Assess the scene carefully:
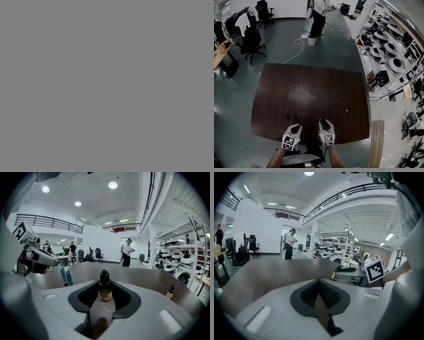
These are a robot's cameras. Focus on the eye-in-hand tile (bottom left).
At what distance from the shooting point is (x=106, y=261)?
3.943 metres

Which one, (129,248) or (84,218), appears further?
(84,218)

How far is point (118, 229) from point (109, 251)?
284.2cm

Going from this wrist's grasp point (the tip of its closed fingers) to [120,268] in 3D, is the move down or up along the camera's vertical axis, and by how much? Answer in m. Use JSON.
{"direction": "down", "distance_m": 0.070}

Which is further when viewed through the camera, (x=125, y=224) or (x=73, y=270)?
(x=125, y=224)

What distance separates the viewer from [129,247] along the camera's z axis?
2010mm

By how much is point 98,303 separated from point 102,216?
7.975 m

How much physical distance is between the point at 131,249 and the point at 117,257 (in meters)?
1.638

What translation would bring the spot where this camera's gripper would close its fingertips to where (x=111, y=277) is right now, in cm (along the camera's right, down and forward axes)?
(5.5, 9.7, 25.2)

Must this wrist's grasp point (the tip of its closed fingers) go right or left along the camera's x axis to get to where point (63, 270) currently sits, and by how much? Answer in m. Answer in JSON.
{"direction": "left", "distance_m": 0.233}

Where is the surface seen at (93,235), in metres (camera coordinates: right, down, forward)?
(-1.046, -1.974, 4.081)

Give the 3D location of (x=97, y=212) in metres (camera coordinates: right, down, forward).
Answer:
(-1.093, -5.669, 4.990)

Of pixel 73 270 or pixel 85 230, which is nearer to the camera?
pixel 73 270

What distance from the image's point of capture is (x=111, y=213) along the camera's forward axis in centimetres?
502.7

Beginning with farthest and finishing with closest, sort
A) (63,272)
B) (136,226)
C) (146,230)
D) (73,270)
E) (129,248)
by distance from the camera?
(136,226) > (146,230) > (129,248) > (73,270) > (63,272)

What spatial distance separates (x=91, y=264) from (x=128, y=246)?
1.888 metres

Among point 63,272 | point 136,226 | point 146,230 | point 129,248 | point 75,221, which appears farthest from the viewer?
point 75,221

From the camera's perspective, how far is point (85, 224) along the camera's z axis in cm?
627.5

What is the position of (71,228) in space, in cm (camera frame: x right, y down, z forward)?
(-328.9, -276.3, 383.6)

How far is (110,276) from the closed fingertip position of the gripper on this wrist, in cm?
29.0

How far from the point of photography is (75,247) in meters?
3.179

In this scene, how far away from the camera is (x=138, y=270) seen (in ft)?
1.587

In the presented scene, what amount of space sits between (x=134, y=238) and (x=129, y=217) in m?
3.666

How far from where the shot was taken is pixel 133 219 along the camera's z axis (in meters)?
5.611

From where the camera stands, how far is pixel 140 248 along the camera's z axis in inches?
184.44

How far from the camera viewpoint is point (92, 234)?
4109mm

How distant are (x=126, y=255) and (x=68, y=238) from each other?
5642mm
